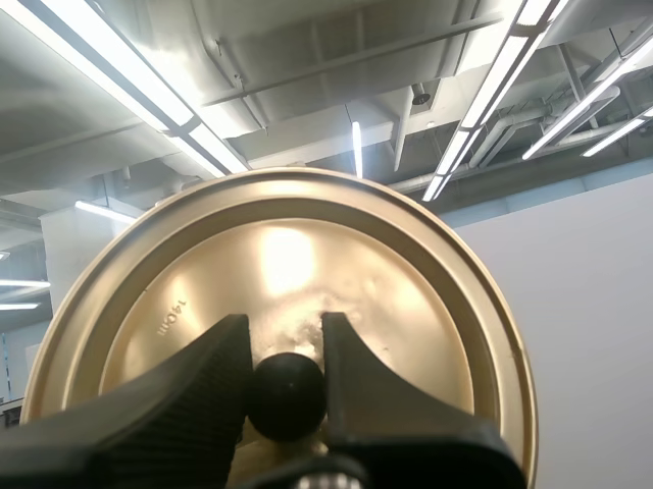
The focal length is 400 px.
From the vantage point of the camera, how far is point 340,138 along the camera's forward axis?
3982 mm

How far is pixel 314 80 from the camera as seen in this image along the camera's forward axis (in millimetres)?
2265

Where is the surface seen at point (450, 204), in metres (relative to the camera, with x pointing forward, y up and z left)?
(5.529, 0.545, -1.625)

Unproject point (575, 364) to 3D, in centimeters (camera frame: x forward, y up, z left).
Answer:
(48.2, -14.9, -29.7)

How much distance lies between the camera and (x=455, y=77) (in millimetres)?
3584

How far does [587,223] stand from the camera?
1.627 ft

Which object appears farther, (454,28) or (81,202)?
(81,202)

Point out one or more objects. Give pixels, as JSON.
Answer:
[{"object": "golden lid", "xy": [306, 255]}]

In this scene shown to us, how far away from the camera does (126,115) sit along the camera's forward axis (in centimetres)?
218.9

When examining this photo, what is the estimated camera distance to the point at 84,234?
3760 mm

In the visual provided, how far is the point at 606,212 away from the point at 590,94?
371.1cm

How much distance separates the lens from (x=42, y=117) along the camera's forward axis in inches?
81.34

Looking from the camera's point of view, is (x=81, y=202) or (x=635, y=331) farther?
(x=81, y=202)

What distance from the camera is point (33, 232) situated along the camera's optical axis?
13.531ft

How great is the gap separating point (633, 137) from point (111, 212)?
627.4 centimetres

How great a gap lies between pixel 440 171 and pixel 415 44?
234.7 cm

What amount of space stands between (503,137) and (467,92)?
1081 millimetres

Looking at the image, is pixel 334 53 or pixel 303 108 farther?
pixel 303 108
